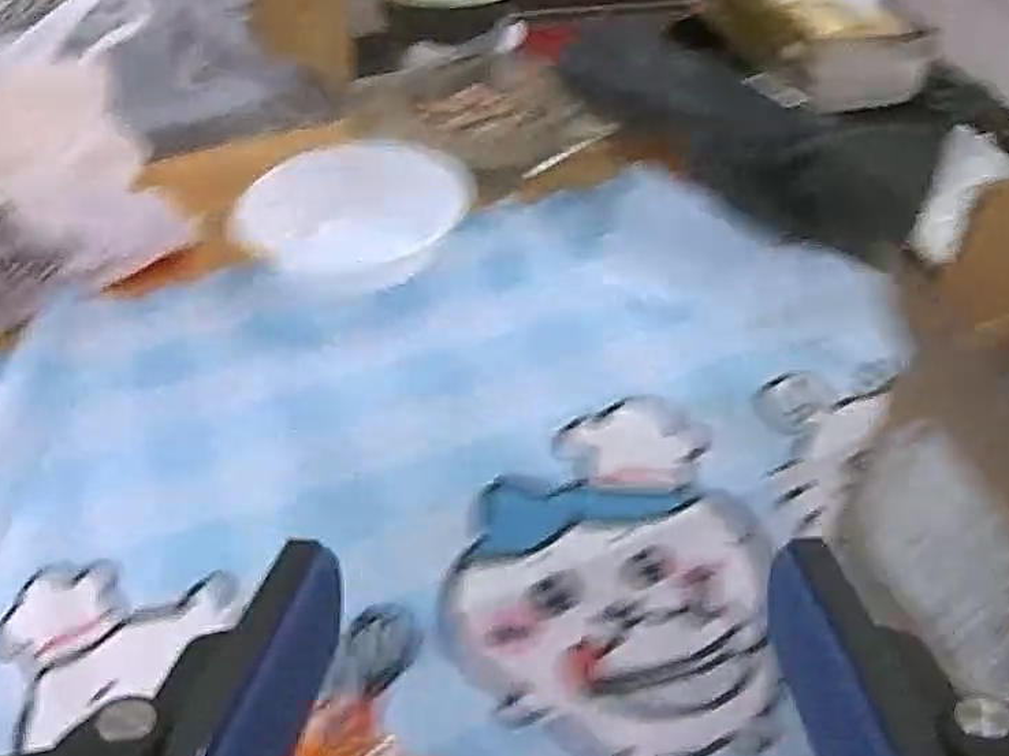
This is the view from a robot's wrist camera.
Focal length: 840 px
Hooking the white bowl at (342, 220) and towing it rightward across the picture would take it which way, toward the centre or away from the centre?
Toward the centre
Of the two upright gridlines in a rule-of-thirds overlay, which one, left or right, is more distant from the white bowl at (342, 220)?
Right
